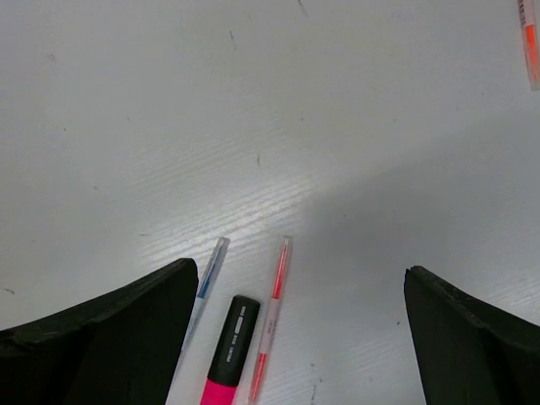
| fingertips to the pink highlighter | 8.1 inches. |
| side offset from the fingertips to the blue-tipped pen seen at (x=206, y=283) | 3.4 inches left. |
| the salmon pen seen at (x=270, y=323) side-to-side offset relative to the gripper | 1.2 inches left. |
| gripper approach offset of the salmon pen seen at (x=270, y=323) | 2.5 inches. |
